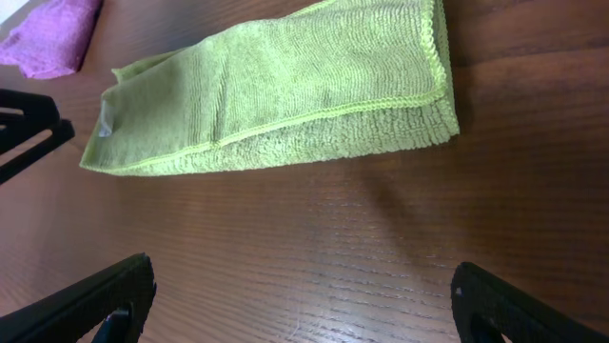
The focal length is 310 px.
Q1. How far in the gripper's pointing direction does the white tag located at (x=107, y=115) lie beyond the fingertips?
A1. approximately 19.7 cm

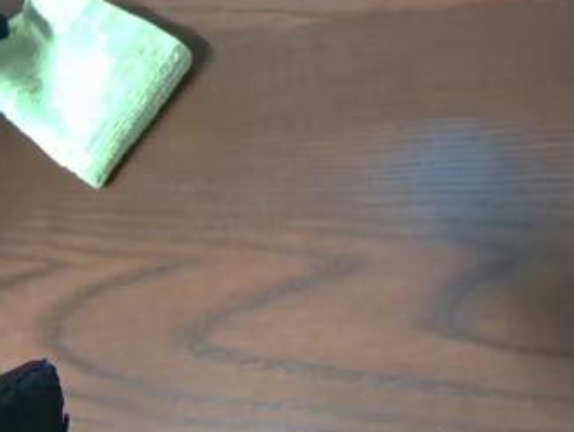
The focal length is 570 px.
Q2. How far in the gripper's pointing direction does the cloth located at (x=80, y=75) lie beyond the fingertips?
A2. approximately 30.4 cm

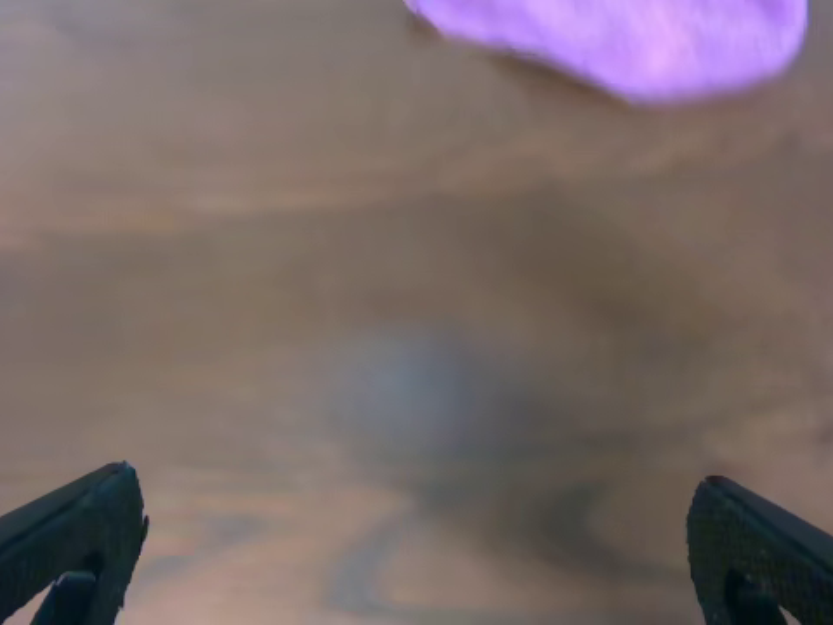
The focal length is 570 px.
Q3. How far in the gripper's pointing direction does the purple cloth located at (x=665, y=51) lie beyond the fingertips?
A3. approximately 34.2 cm

